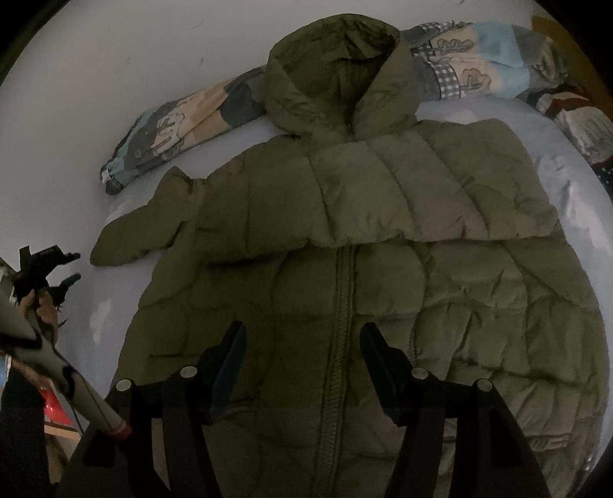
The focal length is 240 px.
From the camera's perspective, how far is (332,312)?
161 millimetres

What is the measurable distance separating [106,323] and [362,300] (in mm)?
423

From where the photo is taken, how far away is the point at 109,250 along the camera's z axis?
0.392 m

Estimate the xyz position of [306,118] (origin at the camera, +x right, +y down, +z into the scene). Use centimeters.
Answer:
(0.7, -24.5, 33.9)

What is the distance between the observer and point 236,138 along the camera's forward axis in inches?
20.42

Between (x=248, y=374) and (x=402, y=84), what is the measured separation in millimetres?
445

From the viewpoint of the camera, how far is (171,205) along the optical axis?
12.09 inches

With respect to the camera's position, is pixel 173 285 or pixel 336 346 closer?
pixel 336 346

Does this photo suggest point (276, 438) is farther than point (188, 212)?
No

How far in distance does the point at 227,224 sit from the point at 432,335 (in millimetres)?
178

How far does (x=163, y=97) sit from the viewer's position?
2.728 ft

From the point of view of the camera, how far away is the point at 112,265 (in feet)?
1.283

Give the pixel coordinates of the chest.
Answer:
(441, 192)

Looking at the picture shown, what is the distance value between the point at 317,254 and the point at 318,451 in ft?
0.473

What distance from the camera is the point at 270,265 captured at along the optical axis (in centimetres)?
19.9

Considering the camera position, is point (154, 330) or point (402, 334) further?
point (154, 330)

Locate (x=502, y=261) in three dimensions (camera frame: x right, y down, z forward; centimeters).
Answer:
(14.9, -0.3, 12.9)

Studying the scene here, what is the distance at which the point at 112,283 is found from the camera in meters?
0.356
